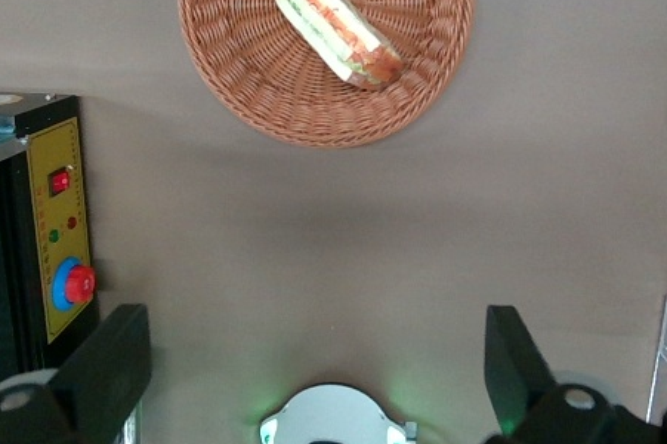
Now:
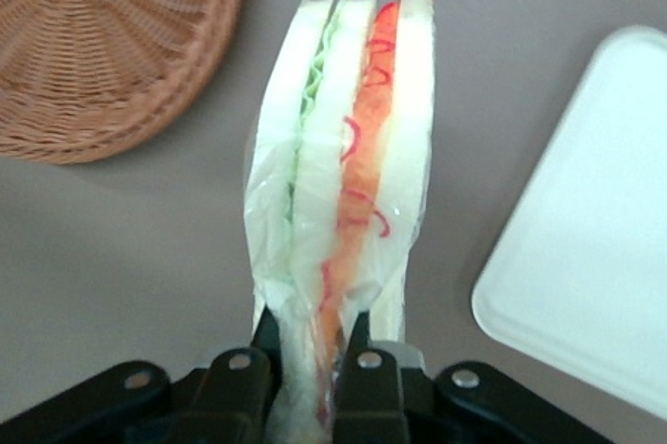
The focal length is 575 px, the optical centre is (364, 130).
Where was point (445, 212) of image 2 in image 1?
[645, 72]
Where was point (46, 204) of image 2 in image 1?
[357, 177]
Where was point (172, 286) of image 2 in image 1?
[465, 199]
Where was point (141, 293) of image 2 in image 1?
[445, 213]
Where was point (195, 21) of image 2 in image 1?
[431, 6]
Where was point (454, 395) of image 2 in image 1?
on the gripper
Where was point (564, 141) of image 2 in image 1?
out of view
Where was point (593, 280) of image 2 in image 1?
out of view
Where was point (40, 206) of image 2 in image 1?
[353, 180]
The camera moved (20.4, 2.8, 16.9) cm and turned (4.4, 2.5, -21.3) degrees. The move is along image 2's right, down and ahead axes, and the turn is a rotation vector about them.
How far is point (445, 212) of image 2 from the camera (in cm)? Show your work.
Same point in image 1: (645, 72)
Lens distortion: small
With the camera's turn undone = (645, 72) rotated by (-4.4, -2.5, 21.3) degrees = (609, 215)
Disparity in x = 609 - 445 = 164 px
Pixels from centre = 609 - 364 = 245 px
Depth = (focal length * move right - pixels from centre * move ahead) / disparity = (575 * 20.4 - 245 * 16.9) / 164 = (11730 - 4140.5) / 164 = 7589.5 / 164 = 46.3 cm
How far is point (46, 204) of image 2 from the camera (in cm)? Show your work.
Same point in image 1: (357, 177)
Lens distortion: small
With the camera's turn undone = (357, 177) rotated by (-4.4, -2.5, 21.3) degrees = (307, 210)
Disparity in x = 307 - 46 = 261 px
Pixels from centre = 307 - 364 = -57 px
Depth = (focal length * move right - pixels from centre * move ahead) / disparity = (575 * 20.4 - (-57) * 16.9) / 261 = (11730 - (-963.3)) / 261 = 12693.3 / 261 = 48.6 cm
